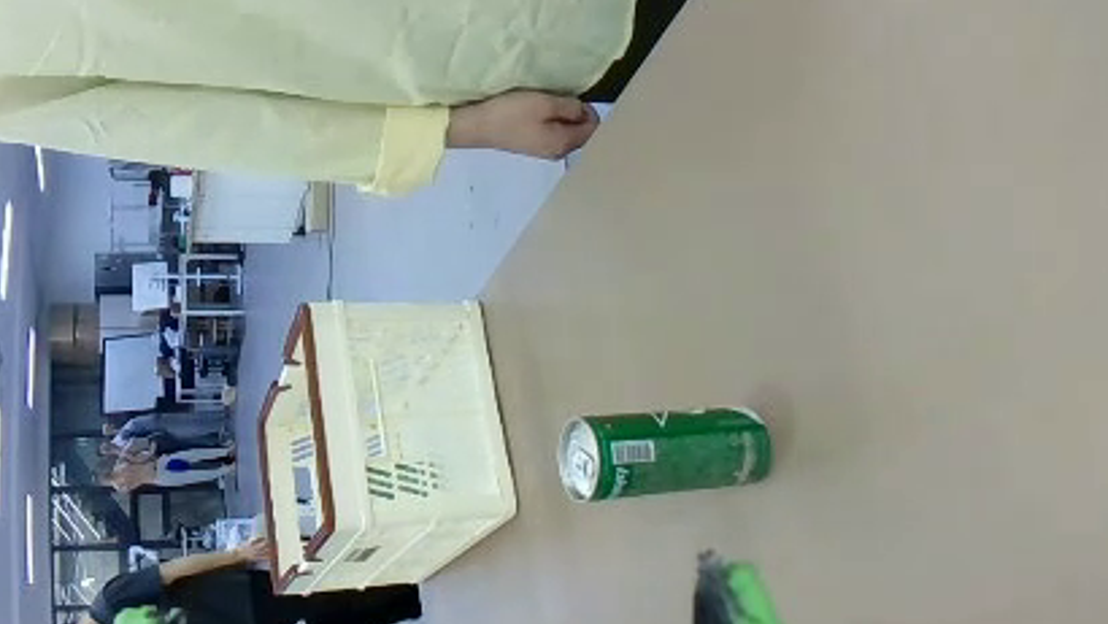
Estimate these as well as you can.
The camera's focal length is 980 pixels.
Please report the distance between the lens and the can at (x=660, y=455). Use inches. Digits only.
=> 22.6
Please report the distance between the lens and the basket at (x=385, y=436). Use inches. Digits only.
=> 38.8
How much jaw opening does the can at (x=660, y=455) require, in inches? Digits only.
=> 2.0
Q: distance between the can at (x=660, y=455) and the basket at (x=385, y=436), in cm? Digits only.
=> 45.7
